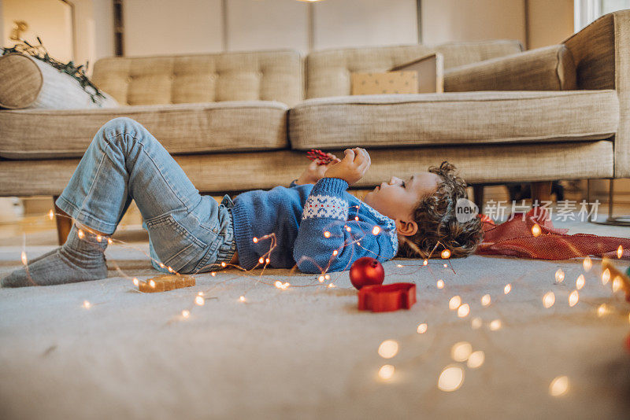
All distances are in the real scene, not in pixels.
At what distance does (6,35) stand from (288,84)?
6.98 feet

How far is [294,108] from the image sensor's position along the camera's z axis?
1431 millimetres

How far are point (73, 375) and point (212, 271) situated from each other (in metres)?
0.54

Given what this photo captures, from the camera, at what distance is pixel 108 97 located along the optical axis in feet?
5.90

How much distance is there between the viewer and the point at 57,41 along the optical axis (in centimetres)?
311

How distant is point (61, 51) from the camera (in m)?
3.13

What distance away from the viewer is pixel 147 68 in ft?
7.64

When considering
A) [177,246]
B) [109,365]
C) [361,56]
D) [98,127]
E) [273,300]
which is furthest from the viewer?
[361,56]

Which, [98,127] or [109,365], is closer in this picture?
[109,365]

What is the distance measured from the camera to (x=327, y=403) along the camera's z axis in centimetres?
35

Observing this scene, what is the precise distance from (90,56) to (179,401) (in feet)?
11.5

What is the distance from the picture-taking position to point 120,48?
3.36 metres

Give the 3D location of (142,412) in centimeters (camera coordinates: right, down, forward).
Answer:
(-15, 17, 34)

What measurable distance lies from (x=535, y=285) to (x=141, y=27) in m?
3.65

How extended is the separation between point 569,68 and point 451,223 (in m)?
1.03

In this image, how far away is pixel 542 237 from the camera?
1.06m

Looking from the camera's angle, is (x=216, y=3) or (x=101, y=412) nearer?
(x=101, y=412)

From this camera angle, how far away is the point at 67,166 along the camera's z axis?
54.3 inches

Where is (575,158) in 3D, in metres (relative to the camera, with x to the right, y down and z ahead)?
(0.92, -0.18, 1.41)

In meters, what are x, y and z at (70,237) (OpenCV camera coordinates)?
(-0.52, 0.06, 0.85)

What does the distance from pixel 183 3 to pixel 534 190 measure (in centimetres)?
316

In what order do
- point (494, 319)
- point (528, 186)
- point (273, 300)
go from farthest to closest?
point (528, 186) > point (273, 300) > point (494, 319)

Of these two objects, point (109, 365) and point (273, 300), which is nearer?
point (109, 365)
